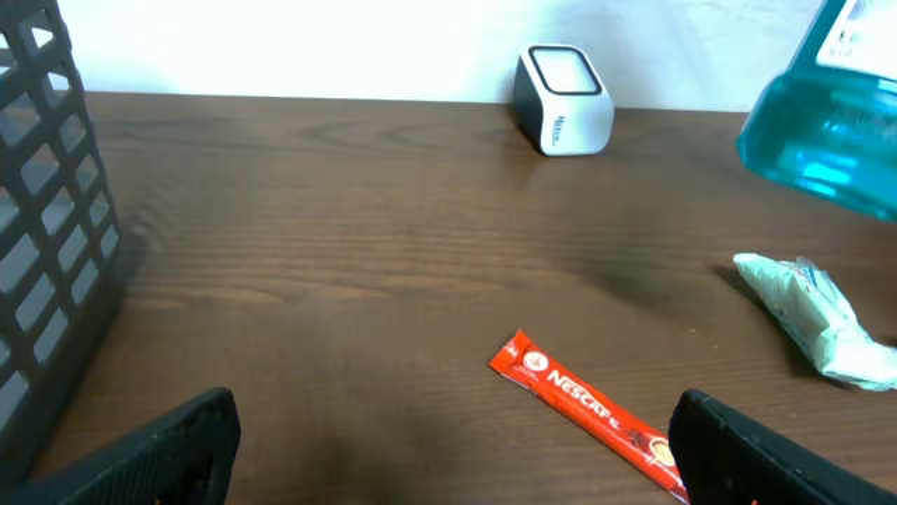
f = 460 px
to point at the white barcode scanner at x=562, y=98 how must the gripper move in left right and up down
Right by 12 cm and up by 1 cm
Looking at the image, how far left or right of the fingertips is the long red snack wrapper at x=522, y=362?
Right by 4 cm
What vertical correction in the tool frame aligns the tool tip with the teal bottle at x=817, y=140?
Up by 4 cm
